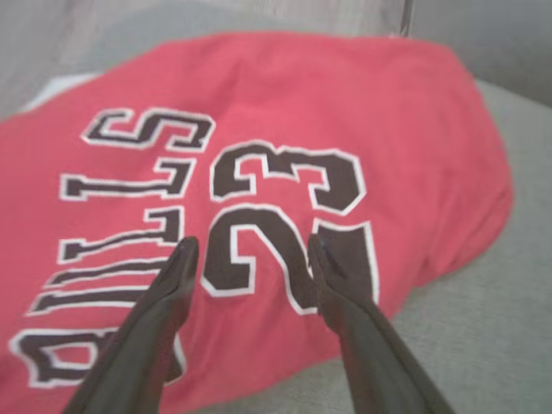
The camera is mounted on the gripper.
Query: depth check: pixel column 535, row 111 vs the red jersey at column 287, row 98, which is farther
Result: Pixel column 535, row 111
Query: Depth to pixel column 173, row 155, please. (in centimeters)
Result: 15.5 cm
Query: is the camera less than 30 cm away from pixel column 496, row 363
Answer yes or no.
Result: Yes
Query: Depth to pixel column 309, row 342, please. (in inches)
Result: 4.2 in
